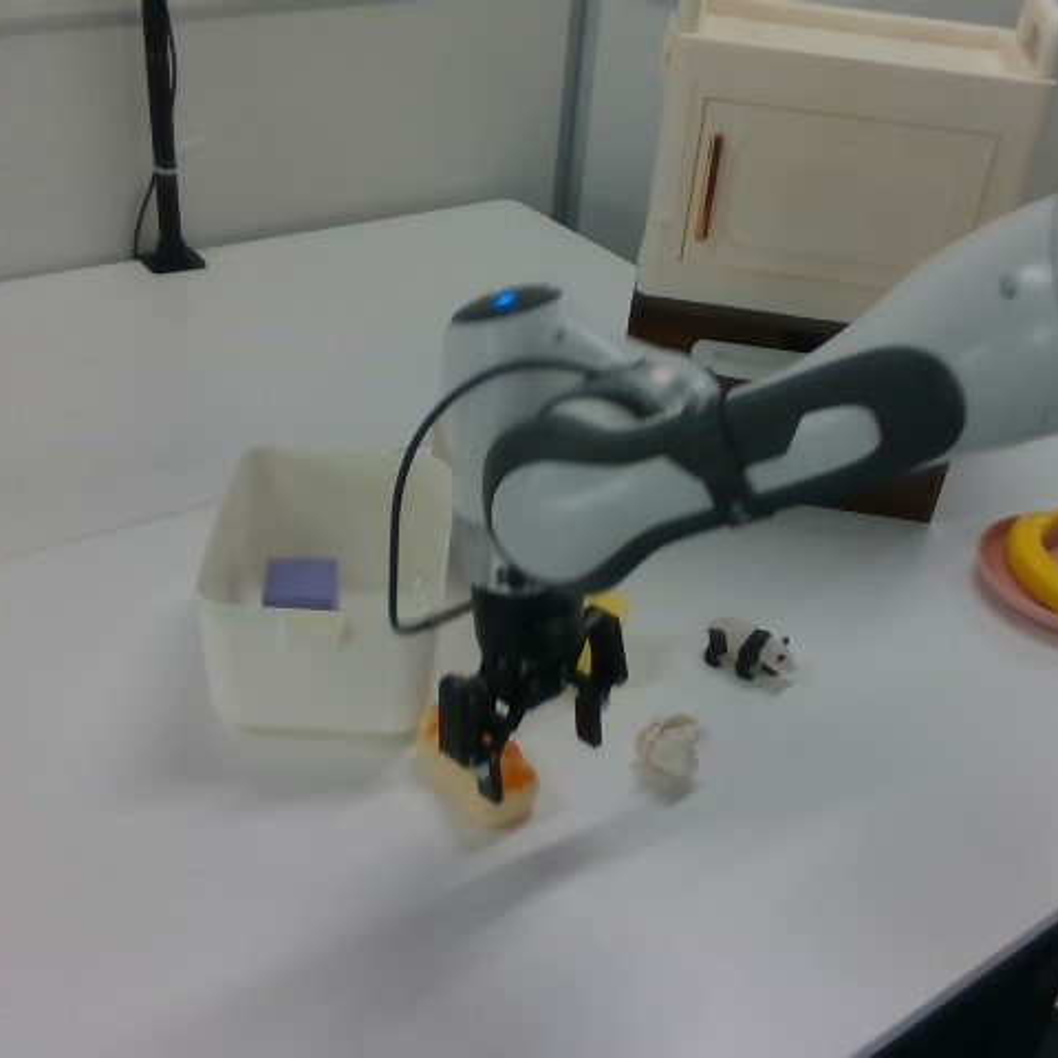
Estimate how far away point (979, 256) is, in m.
0.620
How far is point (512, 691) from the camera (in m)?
0.895
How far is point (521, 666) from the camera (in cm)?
89.3
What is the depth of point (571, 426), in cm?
69.1
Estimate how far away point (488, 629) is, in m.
0.874
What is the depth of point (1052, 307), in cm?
59.4
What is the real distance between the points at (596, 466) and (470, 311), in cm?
15.8
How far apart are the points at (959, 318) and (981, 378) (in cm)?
2.9
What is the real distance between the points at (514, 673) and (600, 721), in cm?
10.5
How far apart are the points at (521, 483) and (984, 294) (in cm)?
24.1
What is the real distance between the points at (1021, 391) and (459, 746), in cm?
43.7
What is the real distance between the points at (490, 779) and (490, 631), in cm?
11.2
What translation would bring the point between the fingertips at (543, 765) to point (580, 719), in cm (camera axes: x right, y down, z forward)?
2.7, -3.0, 2.1
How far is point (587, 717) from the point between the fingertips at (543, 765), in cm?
4.7
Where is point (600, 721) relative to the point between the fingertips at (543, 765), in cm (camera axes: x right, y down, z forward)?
4.1, -3.0, 0.9
